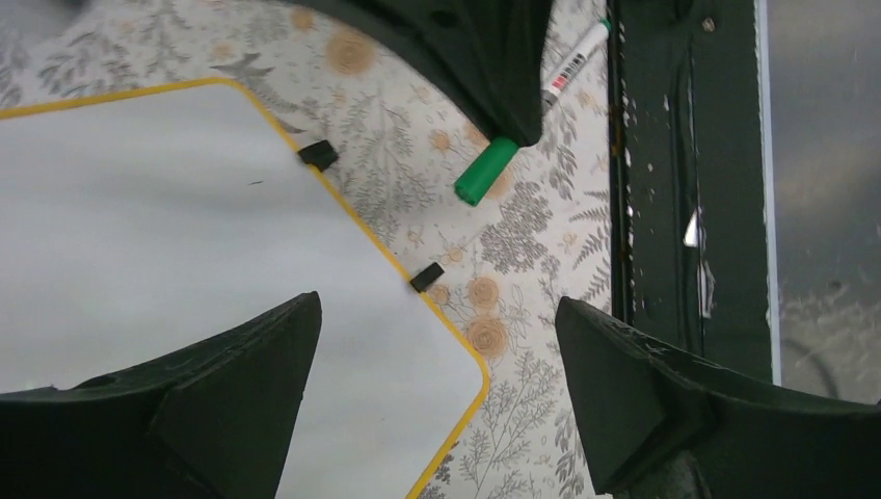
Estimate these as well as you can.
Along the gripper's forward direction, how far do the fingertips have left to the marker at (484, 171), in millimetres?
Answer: About 54 mm
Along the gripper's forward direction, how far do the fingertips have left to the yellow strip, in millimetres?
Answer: About 70 mm
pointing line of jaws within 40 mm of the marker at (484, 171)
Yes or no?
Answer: Yes
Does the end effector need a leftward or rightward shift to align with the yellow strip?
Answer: Right
